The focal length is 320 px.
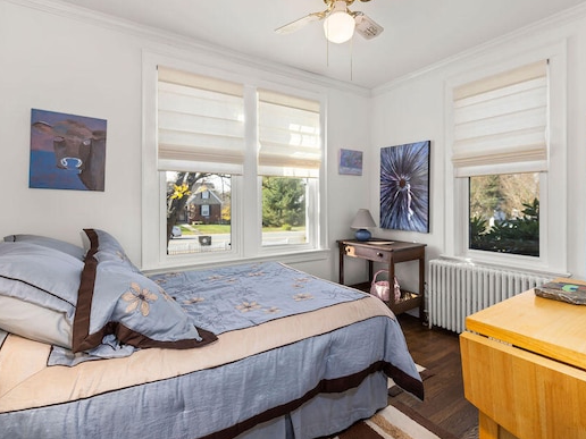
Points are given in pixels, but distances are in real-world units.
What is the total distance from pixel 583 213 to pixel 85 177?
3747mm

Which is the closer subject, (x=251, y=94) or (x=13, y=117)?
(x=13, y=117)

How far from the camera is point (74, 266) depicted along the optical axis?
1.43 meters

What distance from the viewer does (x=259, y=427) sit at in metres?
1.44

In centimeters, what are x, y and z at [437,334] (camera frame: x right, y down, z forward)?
(138, 109, 300)

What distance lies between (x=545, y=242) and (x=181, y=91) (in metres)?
3.34

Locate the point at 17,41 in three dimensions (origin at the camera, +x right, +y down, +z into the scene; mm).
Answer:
(-1885, -1226, 2219)

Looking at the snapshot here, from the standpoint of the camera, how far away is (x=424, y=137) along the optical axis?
3325 millimetres

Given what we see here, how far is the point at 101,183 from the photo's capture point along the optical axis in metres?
2.51

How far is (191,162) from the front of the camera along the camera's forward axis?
2889mm

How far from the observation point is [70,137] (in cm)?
239

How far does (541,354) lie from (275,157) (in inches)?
109

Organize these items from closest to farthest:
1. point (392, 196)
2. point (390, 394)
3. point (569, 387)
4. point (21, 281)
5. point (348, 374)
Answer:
point (569, 387), point (21, 281), point (348, 374), point (390, 394), point (392, 196)

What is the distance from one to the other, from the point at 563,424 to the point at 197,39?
3.28 m

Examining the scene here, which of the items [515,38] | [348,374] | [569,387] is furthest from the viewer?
[515,38]

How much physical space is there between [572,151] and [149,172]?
132 inches

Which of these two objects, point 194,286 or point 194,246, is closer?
point 194,286

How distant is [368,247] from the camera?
324 cm

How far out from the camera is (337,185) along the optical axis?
372 cm

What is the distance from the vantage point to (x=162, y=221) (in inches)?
111

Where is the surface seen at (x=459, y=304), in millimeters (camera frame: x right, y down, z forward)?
(1538, 783, 2886)

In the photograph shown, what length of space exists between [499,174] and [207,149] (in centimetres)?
265

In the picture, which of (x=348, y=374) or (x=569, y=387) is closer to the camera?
(x=569, y=387)
